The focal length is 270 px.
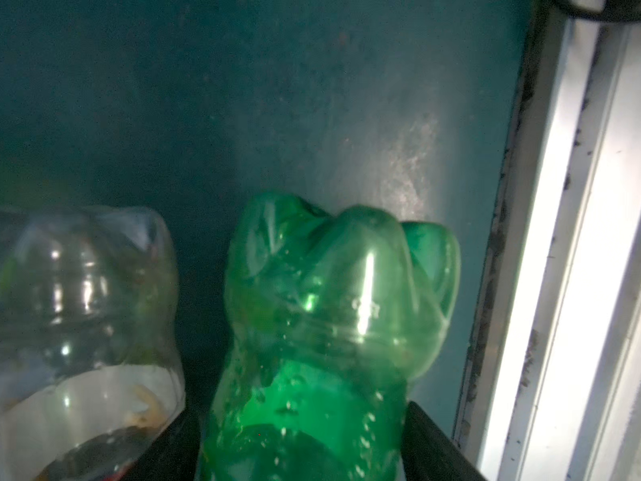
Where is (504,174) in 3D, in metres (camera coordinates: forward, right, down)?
(0.112, 0.069, -0.023)

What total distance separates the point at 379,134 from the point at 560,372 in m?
0.122

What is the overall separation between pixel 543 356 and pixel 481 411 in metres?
0.035

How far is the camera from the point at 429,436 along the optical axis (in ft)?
0.245

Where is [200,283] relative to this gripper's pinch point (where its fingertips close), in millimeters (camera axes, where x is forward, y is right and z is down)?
(20, -42, -40)

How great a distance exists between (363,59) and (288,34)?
2.8 centimetres

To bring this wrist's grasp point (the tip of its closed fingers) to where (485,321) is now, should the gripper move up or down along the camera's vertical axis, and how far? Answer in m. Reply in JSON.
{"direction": "up", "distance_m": 0.024}

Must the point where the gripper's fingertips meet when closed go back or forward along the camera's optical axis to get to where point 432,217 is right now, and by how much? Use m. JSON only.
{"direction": "forward", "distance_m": 0.022}

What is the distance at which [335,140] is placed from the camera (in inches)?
4.14

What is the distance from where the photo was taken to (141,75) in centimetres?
9.9

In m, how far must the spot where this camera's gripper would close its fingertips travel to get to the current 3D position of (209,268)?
0.062

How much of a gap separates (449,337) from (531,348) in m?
0.035

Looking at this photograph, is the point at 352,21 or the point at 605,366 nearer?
the point at 352,21

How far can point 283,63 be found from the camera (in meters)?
0.101

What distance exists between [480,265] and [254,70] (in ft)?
0.375

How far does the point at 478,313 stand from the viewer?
4.75 inches

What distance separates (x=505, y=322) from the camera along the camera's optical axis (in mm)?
121

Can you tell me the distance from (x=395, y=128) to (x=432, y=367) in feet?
0.312

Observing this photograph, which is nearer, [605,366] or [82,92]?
[82,92]

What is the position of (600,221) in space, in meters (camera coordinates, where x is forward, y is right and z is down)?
(0.114, 0.106, -0.006)

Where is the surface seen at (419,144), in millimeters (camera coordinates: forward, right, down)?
(107, 36, -33)

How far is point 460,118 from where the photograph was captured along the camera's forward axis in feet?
0.351

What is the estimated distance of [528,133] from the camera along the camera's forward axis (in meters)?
0.111

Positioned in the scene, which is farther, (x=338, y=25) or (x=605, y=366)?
(x=605, y=366)

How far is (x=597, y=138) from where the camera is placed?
4.36 inches
